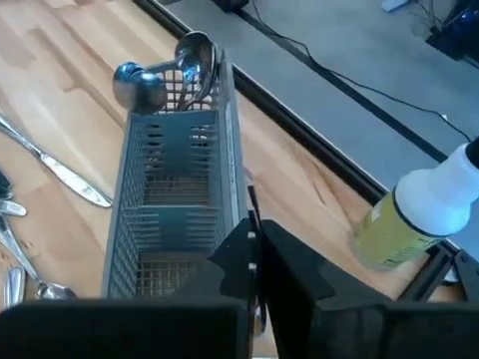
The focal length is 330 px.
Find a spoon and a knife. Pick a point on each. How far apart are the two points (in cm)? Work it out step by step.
Spoon: pixel (141, 93), depth ≈ 29.2 cm
Knife: pixel (69, 178), depth ≈ 41.2 cm
Offset in the image plane ≈ 14.6 cm
Depth offset = 41.2 − 29.2 = 12.0 cm
Distance = √(offset in the image plane² + depth offset²) = √(14.6² + 12.0²) = 18.9 cm
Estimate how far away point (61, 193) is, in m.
0.402
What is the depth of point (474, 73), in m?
1.913
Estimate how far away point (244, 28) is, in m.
1.868
